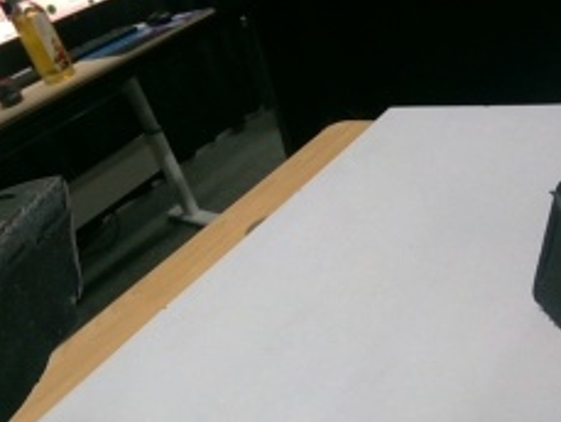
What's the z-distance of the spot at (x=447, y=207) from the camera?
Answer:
468 millimeters
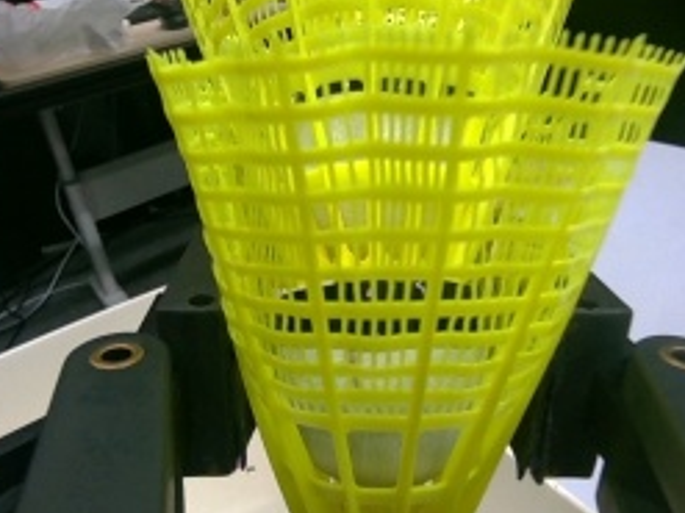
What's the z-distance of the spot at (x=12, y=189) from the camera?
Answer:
1494 millimeters
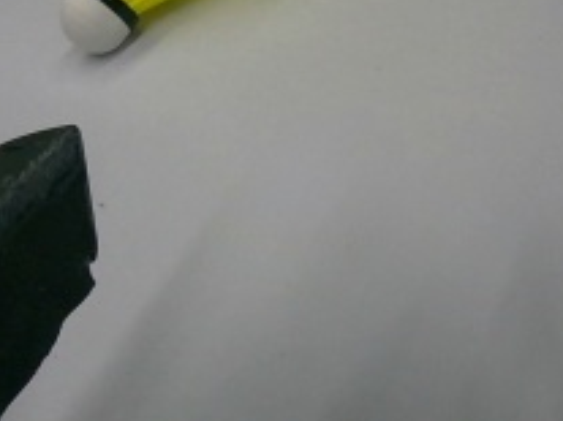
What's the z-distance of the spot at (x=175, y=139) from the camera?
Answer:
199 millimeters
